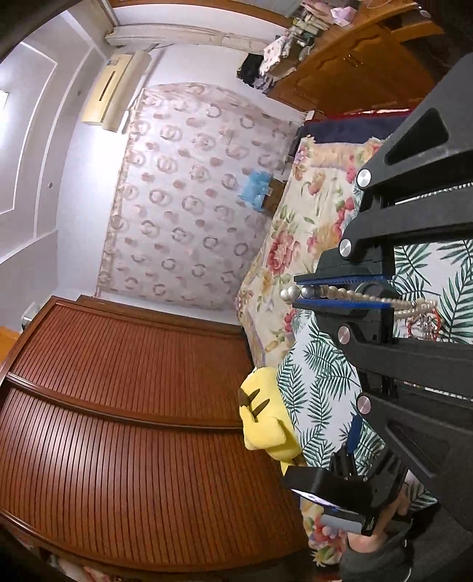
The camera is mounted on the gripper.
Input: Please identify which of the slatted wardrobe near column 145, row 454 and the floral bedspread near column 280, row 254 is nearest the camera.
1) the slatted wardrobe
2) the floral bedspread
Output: 1)
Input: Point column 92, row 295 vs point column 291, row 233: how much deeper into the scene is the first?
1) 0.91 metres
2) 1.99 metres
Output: 1)
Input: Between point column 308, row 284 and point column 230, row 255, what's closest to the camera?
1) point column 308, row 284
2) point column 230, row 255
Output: 1)
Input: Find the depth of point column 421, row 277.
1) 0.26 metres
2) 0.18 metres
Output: 1)
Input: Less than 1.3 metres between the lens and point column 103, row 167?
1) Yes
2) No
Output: 2)
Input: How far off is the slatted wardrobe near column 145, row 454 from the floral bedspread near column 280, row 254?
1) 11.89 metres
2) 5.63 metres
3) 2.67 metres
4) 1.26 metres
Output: 4)
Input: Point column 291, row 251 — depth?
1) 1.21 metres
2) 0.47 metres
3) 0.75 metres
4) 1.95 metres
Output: 1)
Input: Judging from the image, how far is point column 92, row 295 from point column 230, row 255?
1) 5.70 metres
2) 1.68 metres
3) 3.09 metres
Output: 2)
